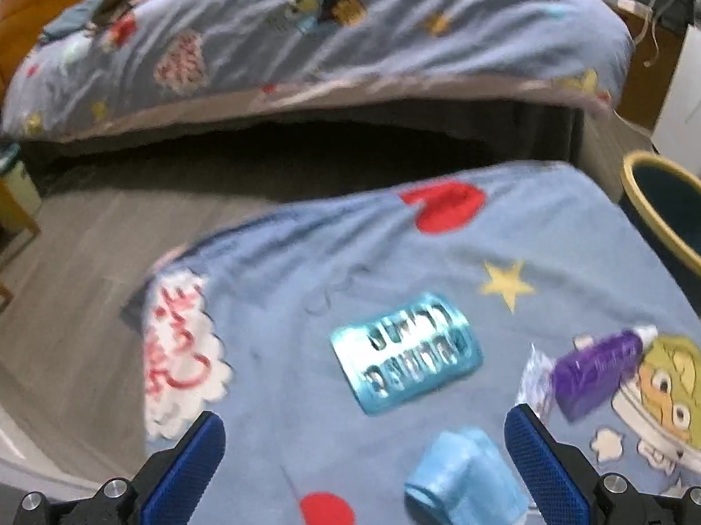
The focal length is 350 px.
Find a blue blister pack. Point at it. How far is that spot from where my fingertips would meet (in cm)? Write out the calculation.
Where the fingertips would meet: at (366, 406), depth ≈ 13.1 cm
Blue blister pack: at (396, 356), depth ≈ 24.6 cm
Forward = object depth - fingertip depth = 24.6 - 13.1 = 11.5 cm
Right of the fingertips ≈ 2.1 cm
Down from the fingertips ≈ -0.6 cm
Distance = √(forward² + right² + down²) = √(11.5² + 2.1² + (-0.6)²) = 11.7 cm
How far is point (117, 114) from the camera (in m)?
0.633
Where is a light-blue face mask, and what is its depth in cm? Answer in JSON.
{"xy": [462, 482], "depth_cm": 17.7}
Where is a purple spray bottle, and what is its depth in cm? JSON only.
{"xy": [589, 376], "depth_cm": 20.7}
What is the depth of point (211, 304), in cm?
26.6
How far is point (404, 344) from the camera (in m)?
0.251
